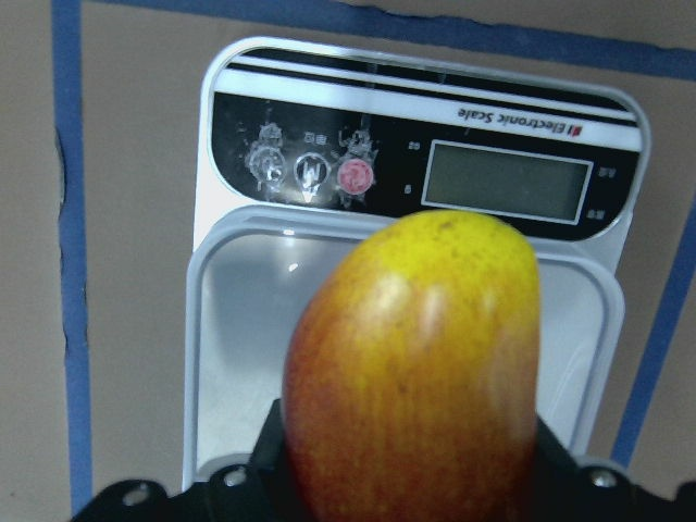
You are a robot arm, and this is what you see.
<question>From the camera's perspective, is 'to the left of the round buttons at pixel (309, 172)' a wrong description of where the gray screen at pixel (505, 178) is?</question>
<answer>yes</answer>
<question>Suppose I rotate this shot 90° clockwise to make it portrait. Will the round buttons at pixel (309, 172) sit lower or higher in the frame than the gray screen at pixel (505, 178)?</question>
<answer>higher</answer>
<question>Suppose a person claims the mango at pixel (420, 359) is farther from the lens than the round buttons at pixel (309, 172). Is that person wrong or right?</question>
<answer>wrong</answer>
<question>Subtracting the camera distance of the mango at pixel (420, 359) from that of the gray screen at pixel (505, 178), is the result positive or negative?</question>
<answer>positive</answer>
